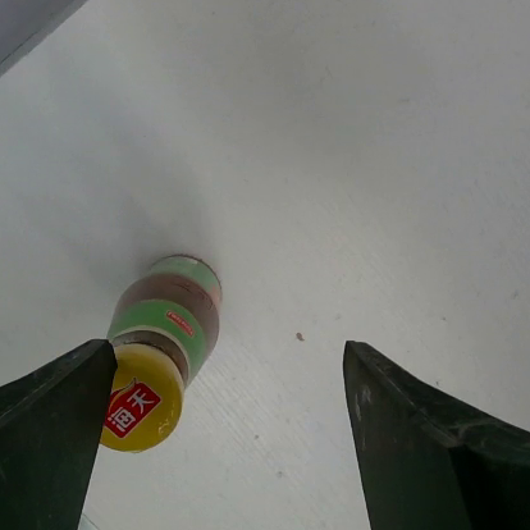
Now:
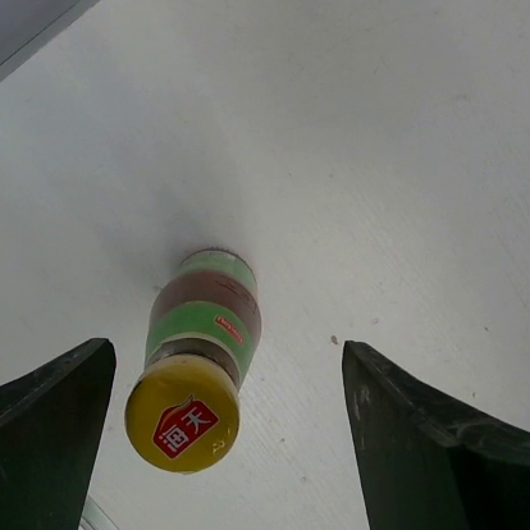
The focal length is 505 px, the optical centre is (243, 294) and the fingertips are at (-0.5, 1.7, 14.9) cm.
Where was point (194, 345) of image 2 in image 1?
[143, 336]
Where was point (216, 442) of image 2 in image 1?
[161, 421]
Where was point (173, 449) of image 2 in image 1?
[121, 429]
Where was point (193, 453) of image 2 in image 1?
[141, 432]
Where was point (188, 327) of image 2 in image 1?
[139, 321]
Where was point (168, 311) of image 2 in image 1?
[124, 310]
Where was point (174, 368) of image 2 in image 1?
[123, 355]
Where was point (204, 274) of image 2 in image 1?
[161, 276]
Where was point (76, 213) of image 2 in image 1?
[46, 228]
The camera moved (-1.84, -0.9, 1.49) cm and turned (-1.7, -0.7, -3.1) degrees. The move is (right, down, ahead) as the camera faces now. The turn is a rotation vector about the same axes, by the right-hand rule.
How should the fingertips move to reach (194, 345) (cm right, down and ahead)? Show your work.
Match in image 1: (143, 336)
Lens distortion: small
Corrected for the turn = (143, 336) rotated by (1.7, 0.7, 3.1) degrees = (148, 316)
Shift in x = 148 - 194 = -46 px
Pixels from centre = 148 - 243 = -95 px
Depth = (focal length × move right - pixels from centre × move ahead) / shift = (505 × (-1.84) - (-95) × 1.49) / (-46) = (-929.2 - (-141.55)) / (-46) = -787.65 / (-46) = 17.1 cm
Right of the camera = (x - centre x) × depth / focal length = (194 - 243) × 17.1 / 505 = -1.7 cm
Down from the camera = (y - centre y) × depth / focal length = (345 - 294) × 17.1 / 505 = 1.7 cm
From the fingertips = (right, down, depth) - fingertips = (-1.7, 1.7, 17.1) - (-0.5, 1.7, 14.9) = (-1.2, 0.0, 2.2) cm
Between the fingers? maybe
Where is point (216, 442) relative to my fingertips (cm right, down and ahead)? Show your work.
Match in image 1: (161, 421)
Lens distortion: small
Corrected for the turn = (161, 421) rotated by (1.7, 0.7, 3.1) degrees = (162, 401)
Shift in x = 162 - 216 = -54 px
Pixels from centre = 162 - 243 = -81 px
Depth = (focal length × move right - pixels from centre × move ahead) / shift = (505 × (-1.84) - (-81) × 1.49) / (-54) = (-929.2 - (-120.69)) / (-54) = -808.51 / (-54) = 15.0 cm
Right of the camera = (x - centre x) × depth / focal length = (216 - 243) × 15.0 / 505 = -0.8 cm
Down from the camera = (y - centre y) × depth / focal length = (442 - 294) × 15.0 / 505 = 4.4 cm
From the fingertips = (right, down, depth) - fingertips = (-0.8, 4.4, 15.0) - (-0.5, 1.7, 14.9) = (-0.3, 2.7, 0.1) cm
Between the fingers? maybe
